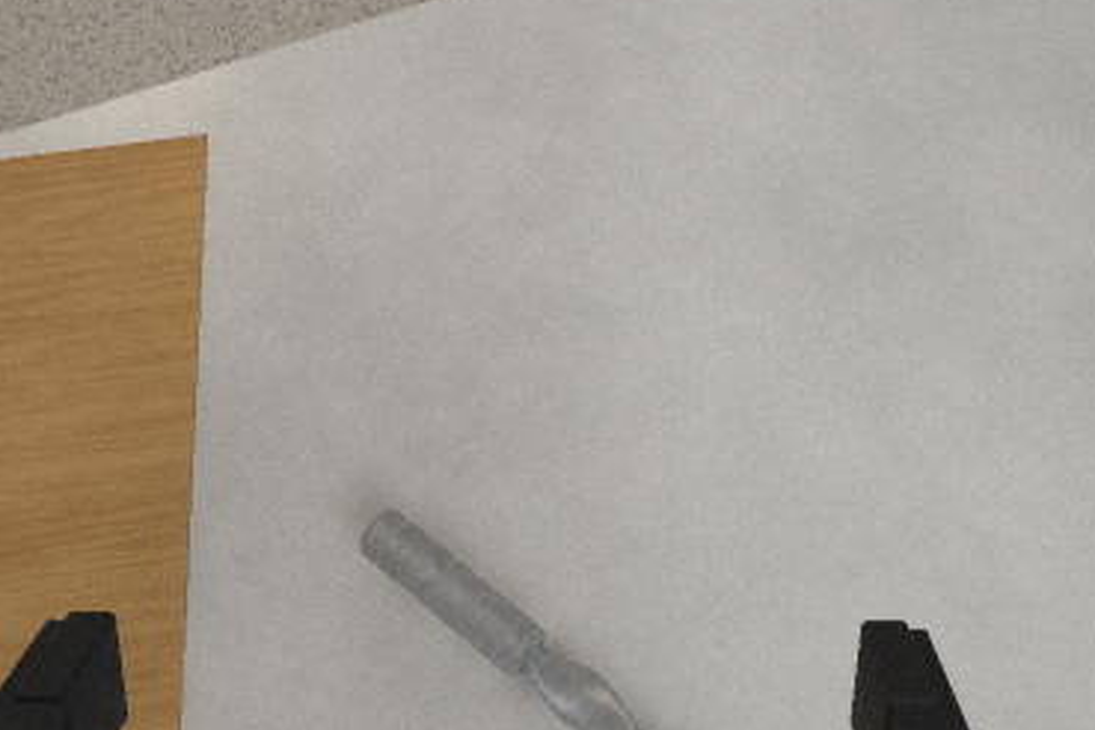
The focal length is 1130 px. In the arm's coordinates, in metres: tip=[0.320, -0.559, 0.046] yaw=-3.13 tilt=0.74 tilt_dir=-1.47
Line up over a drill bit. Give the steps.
Drill bit: at (553, 675)
Where the gripper would land, going straight down: (564, 689)
Error right in the image ≈ -0.003 m
Error up in the image ≈ 0.003 m
Image right, in the arm's axes = (cos(yaw), sin(yaw)) = (cos(-3.13), sin(-3.13)) = (-1.000, -0.012)
Image up, in the arm's axes = (-sin(yaw), cos(yaw)) = (0.012, -1.000)
Move = error right · image right + error up · image up = -0.003 · (-1.000, -0.012) + 0.003 · (0.012, -1.000) = (0.003, -0.003) m
Goal = tip + move = (0.320, -0.559) + (0.003, -0.003) = (0.323, -0.562) m
Distance to move = √(0.003² + (-0.003)²) = 0.004 m
Lined up before moving (within 0.02 m)? 0.004 < 0.02, so yes
